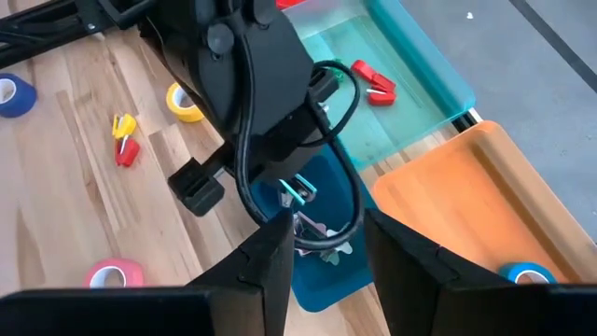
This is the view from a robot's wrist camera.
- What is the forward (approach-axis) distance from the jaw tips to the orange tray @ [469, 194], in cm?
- approximately 28.0 centimeters
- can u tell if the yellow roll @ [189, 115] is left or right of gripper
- left
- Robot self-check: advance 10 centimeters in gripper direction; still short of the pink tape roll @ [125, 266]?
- yes
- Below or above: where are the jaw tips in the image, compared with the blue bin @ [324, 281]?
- above
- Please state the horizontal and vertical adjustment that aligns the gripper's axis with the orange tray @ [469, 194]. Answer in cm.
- right: 21.7 centimeters, down: 12.4 centimeters
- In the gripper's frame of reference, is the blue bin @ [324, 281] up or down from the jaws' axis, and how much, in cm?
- down: 21.4 centimeters
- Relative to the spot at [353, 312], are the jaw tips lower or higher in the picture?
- higher
